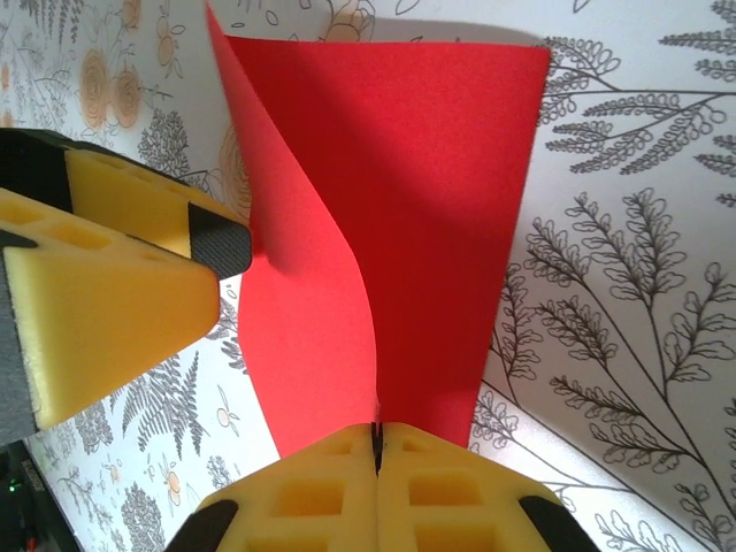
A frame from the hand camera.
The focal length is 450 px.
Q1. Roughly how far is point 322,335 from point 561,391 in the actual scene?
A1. 0.068 m

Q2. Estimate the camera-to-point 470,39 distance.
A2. 0.103 m

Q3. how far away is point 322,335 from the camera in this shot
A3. 0.135 m

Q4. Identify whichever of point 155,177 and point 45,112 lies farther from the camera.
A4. point 45,112

